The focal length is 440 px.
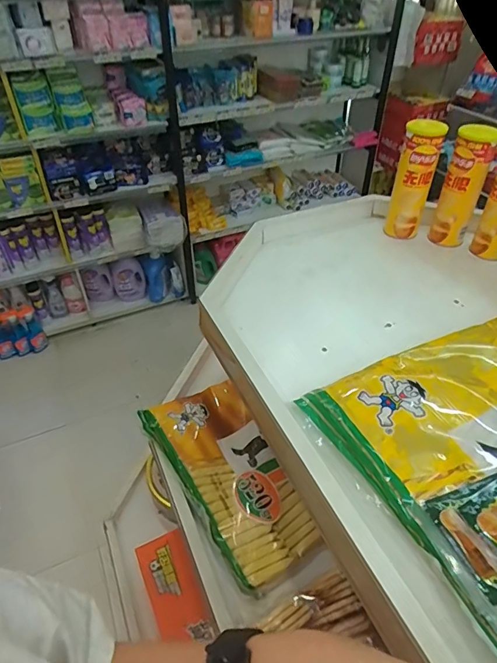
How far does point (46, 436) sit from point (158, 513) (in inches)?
45.55

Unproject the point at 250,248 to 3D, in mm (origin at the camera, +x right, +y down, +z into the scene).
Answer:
(4, -153, 810)

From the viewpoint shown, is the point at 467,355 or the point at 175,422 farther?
the point at 175,422

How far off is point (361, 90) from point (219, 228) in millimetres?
991

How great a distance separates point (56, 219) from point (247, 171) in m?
0.976

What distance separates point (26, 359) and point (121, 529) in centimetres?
154.0

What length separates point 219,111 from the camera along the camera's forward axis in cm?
201.1

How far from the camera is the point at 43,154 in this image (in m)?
1.838

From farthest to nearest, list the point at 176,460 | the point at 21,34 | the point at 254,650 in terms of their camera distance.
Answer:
the point at 21,34 → the point at 176,460 → the point at 254,650

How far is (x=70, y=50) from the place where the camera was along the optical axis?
1.705 meters

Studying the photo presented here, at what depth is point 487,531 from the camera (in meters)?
0.397

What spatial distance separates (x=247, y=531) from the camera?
69.2cm

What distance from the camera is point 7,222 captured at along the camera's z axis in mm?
2023

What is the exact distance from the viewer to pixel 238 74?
1.979m

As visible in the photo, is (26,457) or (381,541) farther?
(26,457)

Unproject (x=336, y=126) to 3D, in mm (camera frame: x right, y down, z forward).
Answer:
(516, -1204, 2578)

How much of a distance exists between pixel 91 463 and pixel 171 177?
1451 mm

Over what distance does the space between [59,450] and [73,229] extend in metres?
1.068

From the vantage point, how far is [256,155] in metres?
2.204

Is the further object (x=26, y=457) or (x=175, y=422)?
(x=26, y=457)

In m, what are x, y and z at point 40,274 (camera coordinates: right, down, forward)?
(-1.052, -0.288, 2.220)

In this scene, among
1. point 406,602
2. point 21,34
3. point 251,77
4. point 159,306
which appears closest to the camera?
point 406,602

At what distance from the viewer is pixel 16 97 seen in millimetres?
1709
